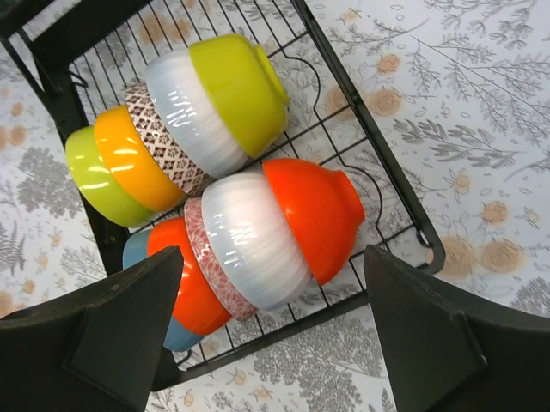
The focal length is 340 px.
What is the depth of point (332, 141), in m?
0.344
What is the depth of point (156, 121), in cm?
26.7
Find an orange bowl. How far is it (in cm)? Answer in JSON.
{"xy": [318, 197], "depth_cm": 24.0}
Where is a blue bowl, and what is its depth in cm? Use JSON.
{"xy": [134, 253], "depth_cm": 27.5}
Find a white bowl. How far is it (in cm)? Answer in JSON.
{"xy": [254, 246], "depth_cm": 23.2}
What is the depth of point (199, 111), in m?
0.257
